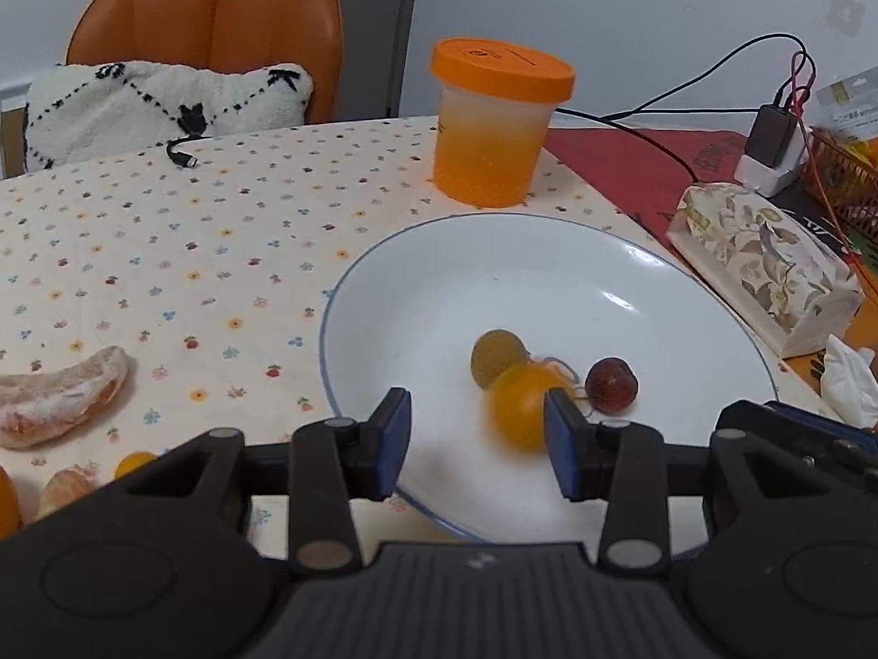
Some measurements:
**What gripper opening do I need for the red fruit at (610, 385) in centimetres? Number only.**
2.3

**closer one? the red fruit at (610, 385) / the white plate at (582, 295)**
red fruit

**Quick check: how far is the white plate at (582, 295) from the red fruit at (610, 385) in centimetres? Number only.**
7.2

